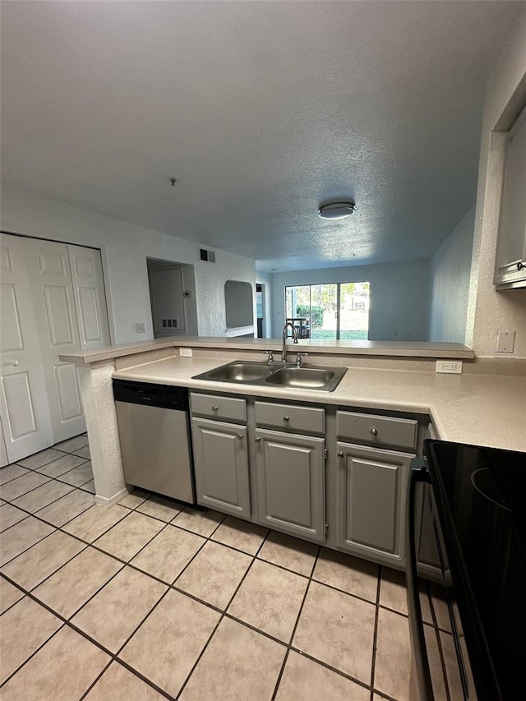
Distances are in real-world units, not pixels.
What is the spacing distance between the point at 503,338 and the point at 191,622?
2.03m

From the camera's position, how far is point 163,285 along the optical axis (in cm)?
494

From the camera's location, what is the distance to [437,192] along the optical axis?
289 cm

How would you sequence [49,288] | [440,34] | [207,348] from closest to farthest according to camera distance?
[440,34] < [207,348] < [49,288]

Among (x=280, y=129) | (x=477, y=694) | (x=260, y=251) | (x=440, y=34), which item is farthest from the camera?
(x=260, y=251)

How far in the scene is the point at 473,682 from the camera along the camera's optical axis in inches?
13.7

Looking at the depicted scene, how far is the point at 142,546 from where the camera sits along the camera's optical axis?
1.69m

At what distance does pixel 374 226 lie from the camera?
13.1 ft

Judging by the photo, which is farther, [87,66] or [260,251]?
[260,251]

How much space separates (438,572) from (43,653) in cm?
158

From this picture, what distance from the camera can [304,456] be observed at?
4.92ft

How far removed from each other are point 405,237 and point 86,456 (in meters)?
5.17

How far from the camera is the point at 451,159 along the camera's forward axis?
87.5 inches

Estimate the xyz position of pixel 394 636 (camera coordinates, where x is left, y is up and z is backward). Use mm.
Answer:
(-534, -1165, -1199)

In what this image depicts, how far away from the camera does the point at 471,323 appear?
1.66 meters

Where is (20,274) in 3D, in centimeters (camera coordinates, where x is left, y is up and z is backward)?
(215, 67, -261)

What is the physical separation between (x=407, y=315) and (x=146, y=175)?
7.01m

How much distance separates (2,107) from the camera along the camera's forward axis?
61.7 inches

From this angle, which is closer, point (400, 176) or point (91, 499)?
point (91, 499)

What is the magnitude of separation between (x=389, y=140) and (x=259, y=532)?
265 cm

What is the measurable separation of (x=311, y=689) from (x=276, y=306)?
8.45 m

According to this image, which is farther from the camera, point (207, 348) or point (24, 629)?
point (207, 348)

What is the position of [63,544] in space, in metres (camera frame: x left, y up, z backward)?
(1.16, -1.13, -1.72)
